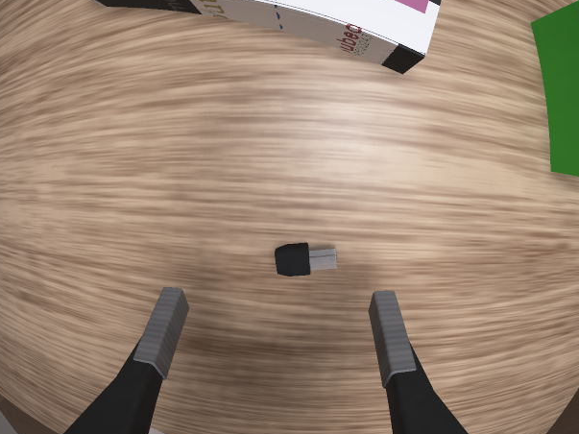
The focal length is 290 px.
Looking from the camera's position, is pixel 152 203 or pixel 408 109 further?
pixel 152 203

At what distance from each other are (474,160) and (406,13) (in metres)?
0.093

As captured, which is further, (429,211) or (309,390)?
(309,390)

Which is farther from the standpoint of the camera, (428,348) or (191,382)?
(191,382)

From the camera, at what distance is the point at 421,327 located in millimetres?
172

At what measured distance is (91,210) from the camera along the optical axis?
0.557ft

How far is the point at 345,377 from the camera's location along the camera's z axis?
0.609 feet

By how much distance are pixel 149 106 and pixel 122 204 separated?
6.5 cm

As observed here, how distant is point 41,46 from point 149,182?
16.5 centimetres

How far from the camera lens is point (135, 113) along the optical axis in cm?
15.2

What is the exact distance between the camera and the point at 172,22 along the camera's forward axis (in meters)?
0.137

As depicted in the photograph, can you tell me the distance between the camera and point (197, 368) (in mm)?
194

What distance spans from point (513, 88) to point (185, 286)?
0.247 m

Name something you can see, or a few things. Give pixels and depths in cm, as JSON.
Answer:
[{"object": "plug", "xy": [304, 258], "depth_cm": 15.3}]

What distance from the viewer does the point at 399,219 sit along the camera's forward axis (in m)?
0.156

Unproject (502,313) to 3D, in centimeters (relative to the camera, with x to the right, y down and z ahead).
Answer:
(15.9, 7.2, 16.6)

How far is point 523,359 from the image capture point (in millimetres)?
176

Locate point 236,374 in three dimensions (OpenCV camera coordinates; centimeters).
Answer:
(-4.0, 11.8, 19.2)
